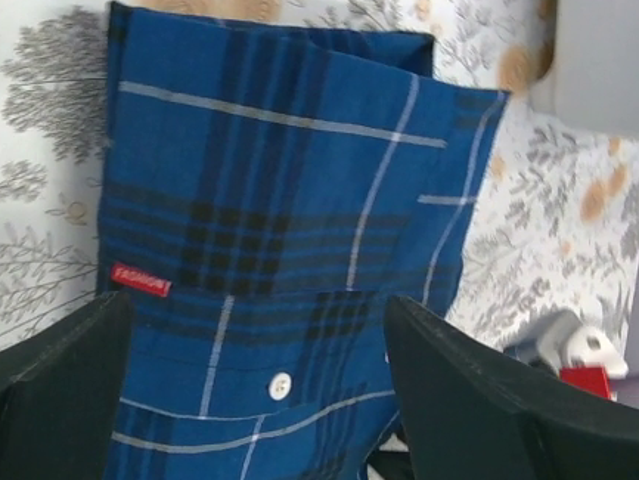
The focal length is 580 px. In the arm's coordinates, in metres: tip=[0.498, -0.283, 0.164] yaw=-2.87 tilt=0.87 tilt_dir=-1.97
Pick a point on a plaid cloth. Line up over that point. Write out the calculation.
Plaid cloth: at (294, 169)
Spot straight below the gripper: (107, 233)
Gap right in the image ≈ 0.060 m
Gap up in the image ≈ 0.026 m
Image right, in the arm's axes = (cos(yaw), sin(yaw)) = (cos(-2.87), sin(-2.87)) = (-0.963, -0.268)
Image up, in the arm's axes = (-sin(yaw), cos(yaw)) = (0.268, -0.963)
Move = gap right × image right + gap up × image up = 0.060 × (-0.963, -0.268) + 0.026 × (0.268, -0.963) = (-0.051, -0.041) m
New position = tip + move = (0.498, -0.283) + (-0.051, -0.041) = (0.447, -0.324) m
Distance to move = √((-0.051)² + (-0.041)²) = 0.065 m
Lined up to begin with (within 0.02 m)? 0.065 ≥ 0.02, so no
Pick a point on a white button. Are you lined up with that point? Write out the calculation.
White button: at (281, 383)
Spot straight below the gripper: (107, 233)
Gap right in the image ≈ 0.064 m
Gap up in the image ≈ -0.071 m
Image right, in the arm's axes = (cos(yaw), sin(yaw)) = (cos(-2.87), sin(-2.87)) = (-0.963, -0.268)
Image up, in the arm's axes = (-sin(yaw), cos(yaw)) = (0.268, -0.963)
Move = gap right × image right + gap up × image up = 0.064 × (-0.963, -0.268) + (-0.071) × (0.268, -0.963) = (-0.081, 0.051) m
New position = tip + move = (0.498, -0.283) + (-0.081, 0.051) = (0.417, -0.232) m
Distance to move = √((-0.081)² + 0.051²) = 0.096 m
Lined up (within 0.02 m)? 0.096 ≥ 0.02, so no
